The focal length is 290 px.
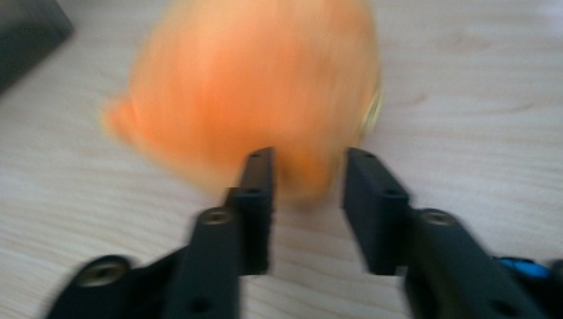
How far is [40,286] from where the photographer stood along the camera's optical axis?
17.5 centimetres

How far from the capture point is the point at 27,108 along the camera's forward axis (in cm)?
27.7

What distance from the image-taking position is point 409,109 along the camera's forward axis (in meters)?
0.203

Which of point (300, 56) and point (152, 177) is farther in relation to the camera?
point (152, 177)

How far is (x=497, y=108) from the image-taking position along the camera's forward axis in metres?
0.192

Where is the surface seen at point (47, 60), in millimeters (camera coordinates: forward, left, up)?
(320, 261, 110)

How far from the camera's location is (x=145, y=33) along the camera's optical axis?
318 mm

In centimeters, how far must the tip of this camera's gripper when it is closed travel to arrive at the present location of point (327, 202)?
6.8

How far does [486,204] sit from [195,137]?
0.162 meters

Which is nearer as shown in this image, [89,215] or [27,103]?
[89,215]

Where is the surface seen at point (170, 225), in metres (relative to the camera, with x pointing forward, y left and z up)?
(0.184, 0.070, -0.042)

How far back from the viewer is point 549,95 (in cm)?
19.1

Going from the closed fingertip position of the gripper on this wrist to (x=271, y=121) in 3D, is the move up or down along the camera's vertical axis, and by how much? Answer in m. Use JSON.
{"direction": "up", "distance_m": 0.024}

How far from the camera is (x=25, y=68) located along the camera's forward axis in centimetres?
31.8

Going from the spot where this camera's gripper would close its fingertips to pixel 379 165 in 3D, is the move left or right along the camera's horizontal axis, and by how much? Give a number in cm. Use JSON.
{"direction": "right", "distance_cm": 2.2}

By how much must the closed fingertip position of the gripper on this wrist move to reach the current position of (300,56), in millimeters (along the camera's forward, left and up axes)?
(21, 0, 54)

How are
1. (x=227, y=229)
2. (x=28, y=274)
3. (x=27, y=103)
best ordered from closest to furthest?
(x=227, y=229)
(x=28, y=274)
(x=27, y=103)

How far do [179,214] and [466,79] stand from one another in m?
0.224

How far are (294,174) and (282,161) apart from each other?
10 millimetres

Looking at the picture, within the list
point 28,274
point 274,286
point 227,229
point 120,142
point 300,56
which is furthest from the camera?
point 120,142

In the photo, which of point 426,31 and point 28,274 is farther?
point 426,31

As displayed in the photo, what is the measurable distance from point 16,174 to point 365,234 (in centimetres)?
27.9

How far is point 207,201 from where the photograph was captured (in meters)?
0.189

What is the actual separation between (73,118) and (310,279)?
0.249 m

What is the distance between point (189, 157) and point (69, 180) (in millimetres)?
131

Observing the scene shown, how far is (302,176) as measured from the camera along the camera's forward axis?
15.0cm

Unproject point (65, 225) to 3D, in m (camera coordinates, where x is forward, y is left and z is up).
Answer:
(0.196, 0.147, -0.045)
